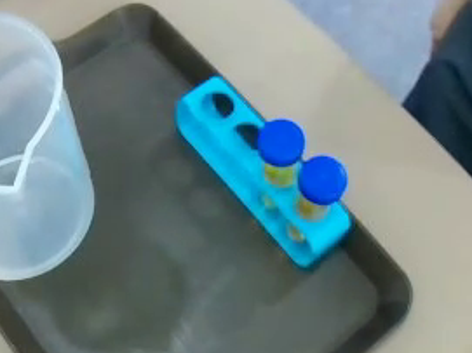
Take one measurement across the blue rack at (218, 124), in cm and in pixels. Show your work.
Real size ≈ 17.6 cm
Edges: (188, 92), (332, 248)
Size in the image = √((332 - 188)² + (248 - 92)²) = 212 px
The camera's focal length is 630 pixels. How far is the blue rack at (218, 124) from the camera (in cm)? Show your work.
Distance from the camera = focal length · real size / size in the image = 630 · 17.6 / 212 = 52.3 cm
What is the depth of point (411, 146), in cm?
56.1
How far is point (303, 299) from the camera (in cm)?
51.7
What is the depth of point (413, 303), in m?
0.517
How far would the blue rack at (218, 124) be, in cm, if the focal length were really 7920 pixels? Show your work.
Distance from the camera = focal length · real size / size in the image = 7920 · 17.6 / 212 = 657.5 cm
